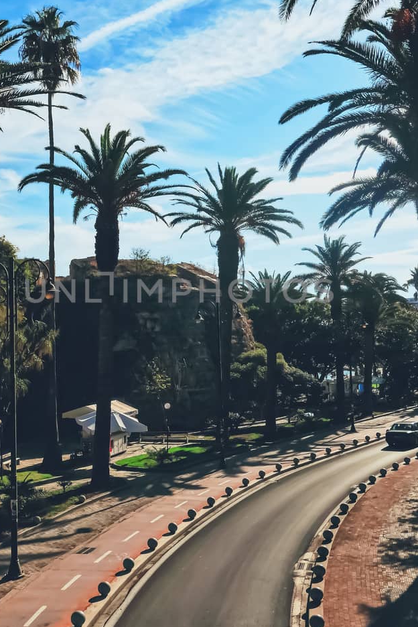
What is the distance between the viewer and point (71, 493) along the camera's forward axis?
2897 cm

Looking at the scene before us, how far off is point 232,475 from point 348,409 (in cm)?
2706

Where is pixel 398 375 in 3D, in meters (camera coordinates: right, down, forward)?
(5.63, 1.83, 20.80)

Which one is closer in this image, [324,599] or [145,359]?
[324,599]

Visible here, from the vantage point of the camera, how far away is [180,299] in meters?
54.5

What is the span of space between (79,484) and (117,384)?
21477mm

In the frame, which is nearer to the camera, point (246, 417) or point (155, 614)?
point (155, 614)

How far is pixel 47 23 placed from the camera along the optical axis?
3632cm

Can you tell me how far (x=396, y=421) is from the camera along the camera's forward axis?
182 ft

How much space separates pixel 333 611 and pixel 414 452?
25.7m

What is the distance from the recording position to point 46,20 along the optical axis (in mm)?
36286

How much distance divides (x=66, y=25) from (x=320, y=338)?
34.7 meters

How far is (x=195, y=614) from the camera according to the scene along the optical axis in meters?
16.0

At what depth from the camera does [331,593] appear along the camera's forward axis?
16498 millimetres

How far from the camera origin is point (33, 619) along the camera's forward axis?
51.0 ft

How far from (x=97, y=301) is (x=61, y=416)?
34.5 ft

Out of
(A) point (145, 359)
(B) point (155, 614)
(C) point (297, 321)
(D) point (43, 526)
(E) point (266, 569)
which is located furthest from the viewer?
(C) point (297, 321)

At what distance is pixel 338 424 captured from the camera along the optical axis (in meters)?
53.0

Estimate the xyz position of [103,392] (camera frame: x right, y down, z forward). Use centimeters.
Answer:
(-476, 356, 3083)

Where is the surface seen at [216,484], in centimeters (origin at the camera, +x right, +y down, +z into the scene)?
(29, 766, 3115)

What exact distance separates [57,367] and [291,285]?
18.9 metres

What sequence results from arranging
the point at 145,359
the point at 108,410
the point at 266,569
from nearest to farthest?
1. the point at 266,569
2. the point at 108,410
3. the point at 145,359
